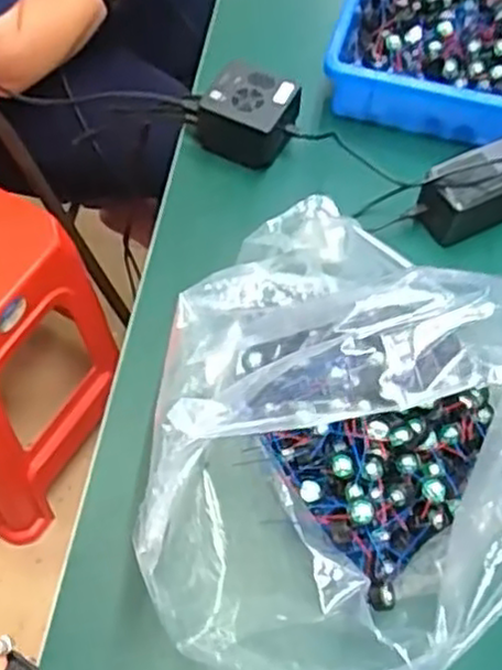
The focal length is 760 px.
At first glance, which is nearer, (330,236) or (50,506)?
(330,236)

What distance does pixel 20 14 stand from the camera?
3.130 feet

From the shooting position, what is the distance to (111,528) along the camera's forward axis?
560mm

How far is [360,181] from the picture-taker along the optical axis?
30.11 inches

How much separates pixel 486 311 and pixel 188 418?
0.173 metres

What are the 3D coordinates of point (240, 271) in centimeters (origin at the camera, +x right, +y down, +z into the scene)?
(-0.9, -4.6, 62.1)

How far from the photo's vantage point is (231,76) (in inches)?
30.68

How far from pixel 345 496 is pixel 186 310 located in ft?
0.587

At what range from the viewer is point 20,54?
987 mm

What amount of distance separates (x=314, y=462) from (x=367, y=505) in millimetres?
53

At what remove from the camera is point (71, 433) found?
1.255 metres

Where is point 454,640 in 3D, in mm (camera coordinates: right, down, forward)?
(114, 170, 408)

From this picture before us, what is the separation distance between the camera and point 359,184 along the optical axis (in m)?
0.764

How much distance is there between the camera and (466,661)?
1.812ft

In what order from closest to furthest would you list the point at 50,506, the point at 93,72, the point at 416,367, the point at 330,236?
1. the point at 416,367
2. the point at 330,236
3. the point at 93,72
4. the point at 50,506

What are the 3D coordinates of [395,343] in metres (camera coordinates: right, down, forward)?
(0.077, 0.007, 0.421)

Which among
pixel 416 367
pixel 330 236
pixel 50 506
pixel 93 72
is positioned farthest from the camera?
pixel 50 506

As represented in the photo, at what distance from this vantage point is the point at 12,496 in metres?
1.255

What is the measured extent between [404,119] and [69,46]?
453 mm

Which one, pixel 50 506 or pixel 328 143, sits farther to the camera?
pixel 50 506

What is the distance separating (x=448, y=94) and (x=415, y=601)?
47.7 cm

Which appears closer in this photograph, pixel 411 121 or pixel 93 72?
pixel 411 121

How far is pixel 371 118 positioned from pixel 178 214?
0.720 feet
